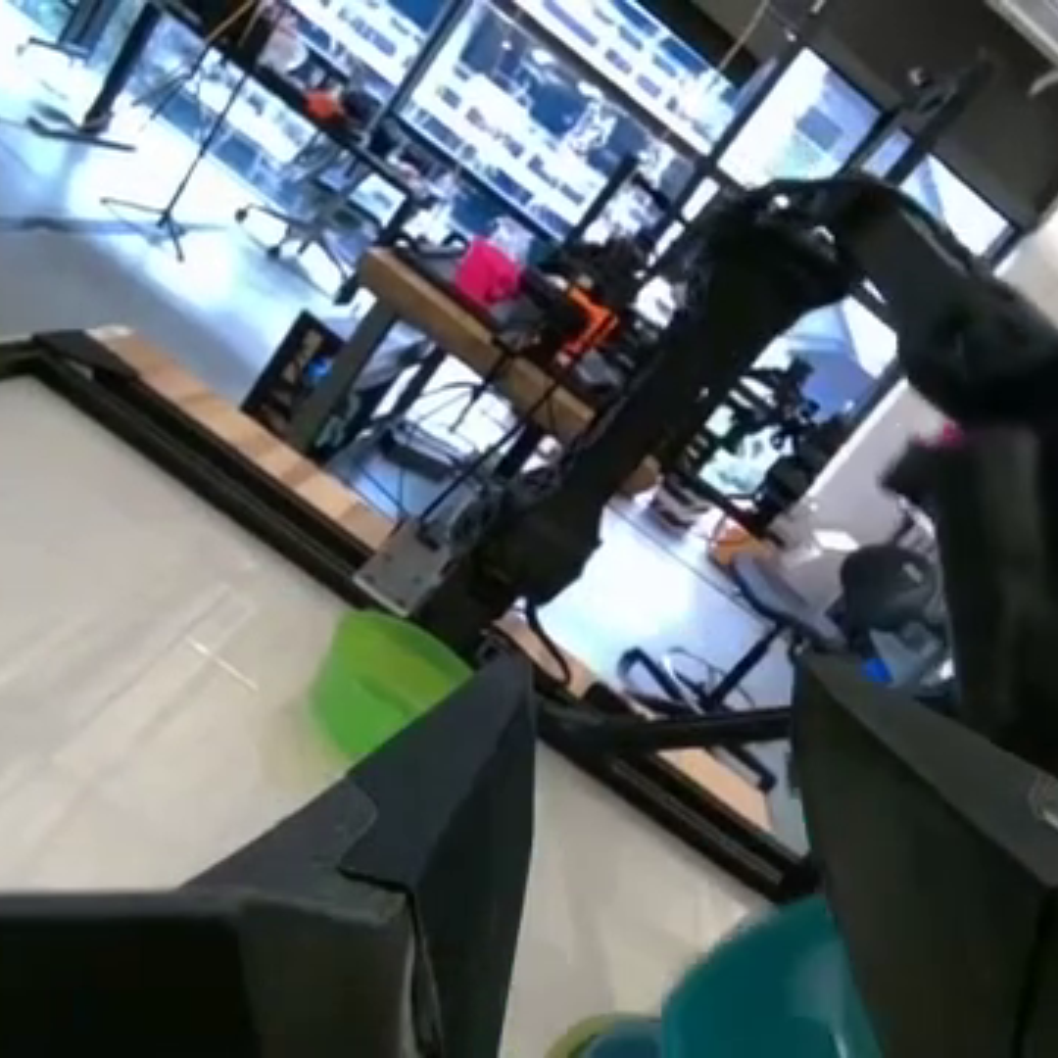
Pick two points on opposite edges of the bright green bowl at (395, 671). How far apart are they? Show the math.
Real size ≈ 8.6 cm
Edge pixels: (319, 716), (428, 631)
Size in the image = √((428 − 319)² + (716 − 631)²) = 138 px
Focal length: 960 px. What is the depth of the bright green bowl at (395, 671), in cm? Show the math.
Depth = focal length × real size ÷ size in the image = 960 × 8.6 ÷ 138 = 59.8 cm
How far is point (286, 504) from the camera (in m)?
0.74
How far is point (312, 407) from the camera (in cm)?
209.4
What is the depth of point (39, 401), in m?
0.66
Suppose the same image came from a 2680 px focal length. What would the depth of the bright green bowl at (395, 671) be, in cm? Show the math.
Depth = focal length × real size ÷ size in the image = 2680 × 8.6 ÷ 138 = 167.0 cm
